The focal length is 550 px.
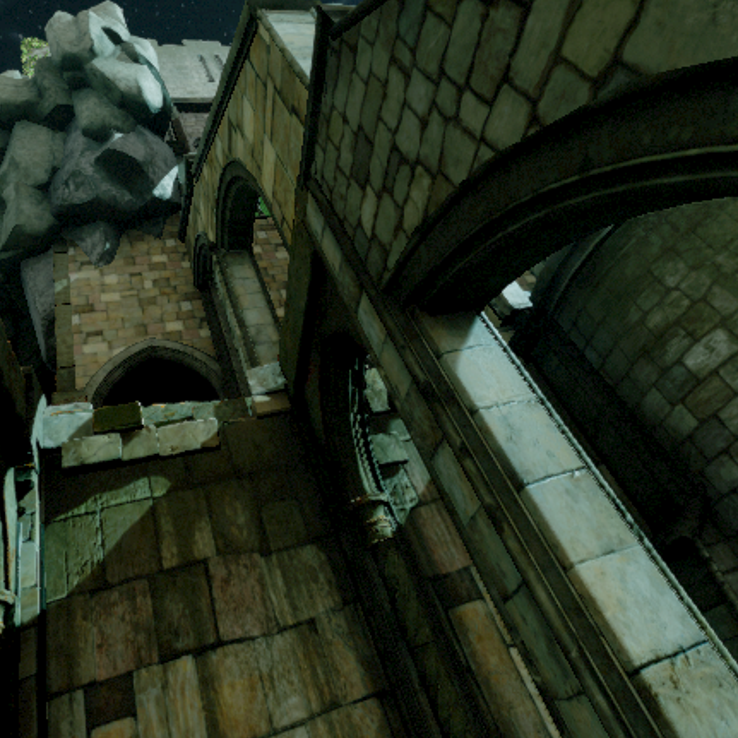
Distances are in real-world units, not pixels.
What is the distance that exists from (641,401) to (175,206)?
16.1 m

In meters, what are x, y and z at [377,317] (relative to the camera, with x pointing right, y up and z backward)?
(0.05, 0.42, -4.44)

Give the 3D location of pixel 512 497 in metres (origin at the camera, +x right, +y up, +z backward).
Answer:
(0.84, -0.76, -3.37)

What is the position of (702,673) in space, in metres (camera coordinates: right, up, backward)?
(1.59, -1.47, -2.82)

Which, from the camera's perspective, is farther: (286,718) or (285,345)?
(285,345)

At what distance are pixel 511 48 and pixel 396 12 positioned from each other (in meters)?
1.24

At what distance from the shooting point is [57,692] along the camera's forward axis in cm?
505

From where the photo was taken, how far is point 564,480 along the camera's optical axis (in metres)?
3.41

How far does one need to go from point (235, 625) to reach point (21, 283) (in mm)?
16212

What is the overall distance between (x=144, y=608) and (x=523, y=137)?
18.6 ft

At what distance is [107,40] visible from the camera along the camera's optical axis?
1923cm

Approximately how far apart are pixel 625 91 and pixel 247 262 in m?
10.0

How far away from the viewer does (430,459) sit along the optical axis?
13.1 feet

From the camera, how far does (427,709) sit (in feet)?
17.5

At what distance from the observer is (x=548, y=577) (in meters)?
3.11

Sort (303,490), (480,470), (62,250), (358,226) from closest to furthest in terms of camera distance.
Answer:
1. (480,470)
2. (358,226)
3. (303,490)
4. (62,250)

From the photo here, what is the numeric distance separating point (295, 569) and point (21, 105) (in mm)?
20121

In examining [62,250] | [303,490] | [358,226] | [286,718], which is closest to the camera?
[358,226]

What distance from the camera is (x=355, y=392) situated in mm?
6710

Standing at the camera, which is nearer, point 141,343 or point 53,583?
point 53,583

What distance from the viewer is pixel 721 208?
7173mm

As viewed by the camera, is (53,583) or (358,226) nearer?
(358,226)

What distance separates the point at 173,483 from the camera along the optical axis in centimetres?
667
